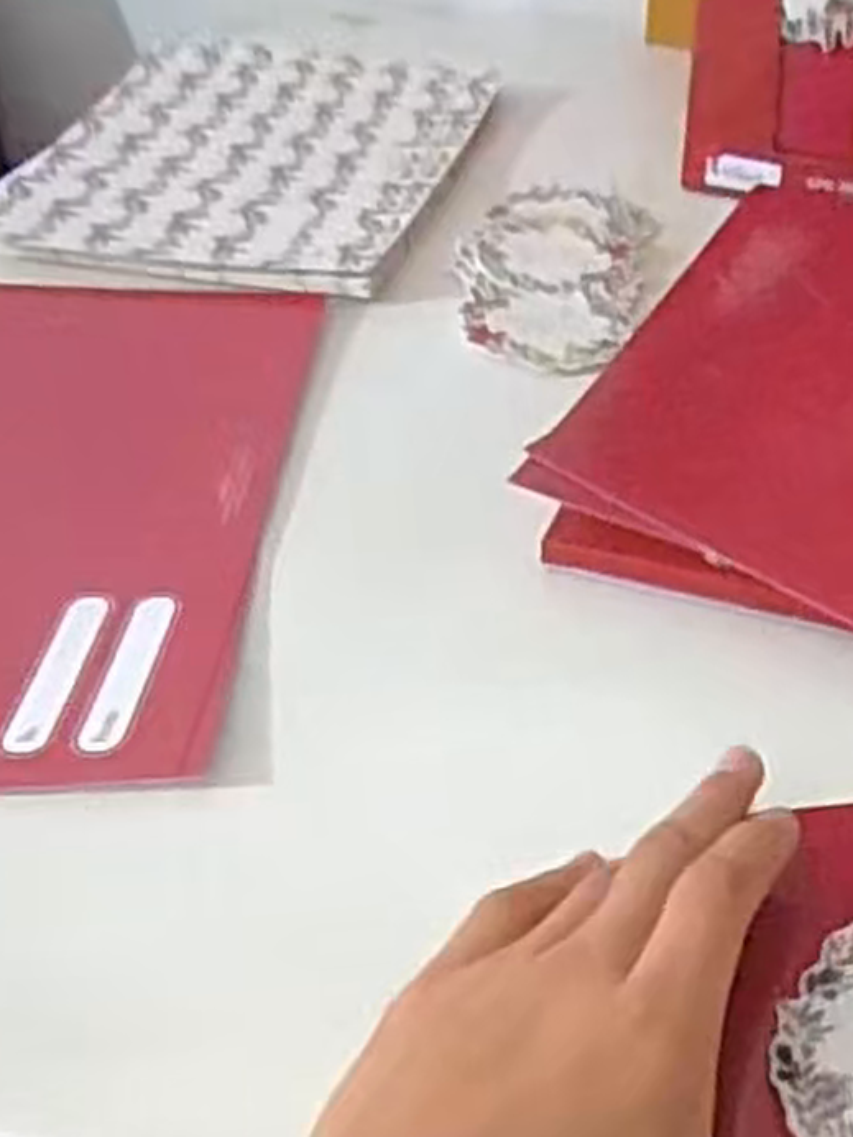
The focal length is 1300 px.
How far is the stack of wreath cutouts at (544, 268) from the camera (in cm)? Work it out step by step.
Edges: (452, 271), (653, 271)
True size ≈ 8.7 cm
Apparent size = 653 − 452 = 201 px
Distance from the camera = focal length × true size / apparent size = 1300 × 8.7 / 201 = 56.3 cm
